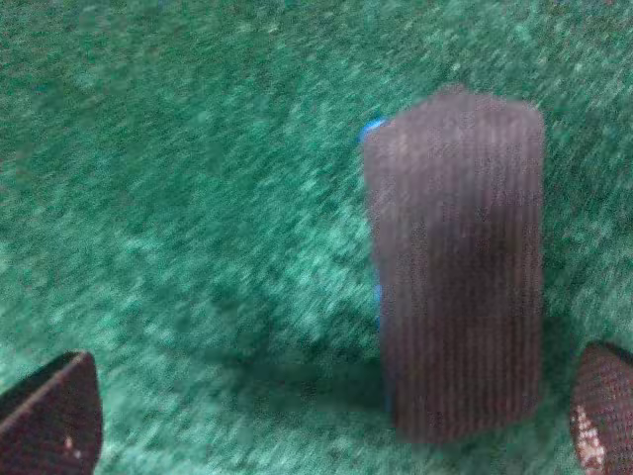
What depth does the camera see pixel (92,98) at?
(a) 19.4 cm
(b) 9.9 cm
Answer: (a) 19.4 cm
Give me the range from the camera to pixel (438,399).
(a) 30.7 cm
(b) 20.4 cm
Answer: (b) 20.4 cm
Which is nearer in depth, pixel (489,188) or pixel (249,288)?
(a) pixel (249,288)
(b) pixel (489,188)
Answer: (b) pixel (489,188)
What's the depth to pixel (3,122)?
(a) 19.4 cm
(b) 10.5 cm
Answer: (a) 19.4 cm
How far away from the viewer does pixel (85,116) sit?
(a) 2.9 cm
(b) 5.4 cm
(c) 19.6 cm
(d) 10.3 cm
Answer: (c) 19.6 cm
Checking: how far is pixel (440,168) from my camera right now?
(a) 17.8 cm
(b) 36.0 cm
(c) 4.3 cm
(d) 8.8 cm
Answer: (a) 17.8 cm
